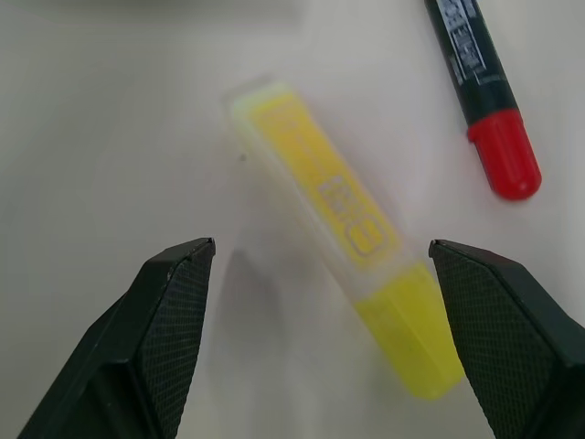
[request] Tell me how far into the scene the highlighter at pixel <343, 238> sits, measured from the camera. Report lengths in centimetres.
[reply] About 11.2 centimetres
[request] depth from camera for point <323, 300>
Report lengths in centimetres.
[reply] About 11.5 centimetres
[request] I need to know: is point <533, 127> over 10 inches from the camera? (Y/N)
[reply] N
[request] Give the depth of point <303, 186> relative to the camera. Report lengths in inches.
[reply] About 4.5 inches
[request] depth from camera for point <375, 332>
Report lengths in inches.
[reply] About 4.4 inches
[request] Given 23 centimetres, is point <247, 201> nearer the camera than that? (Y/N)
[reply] Y
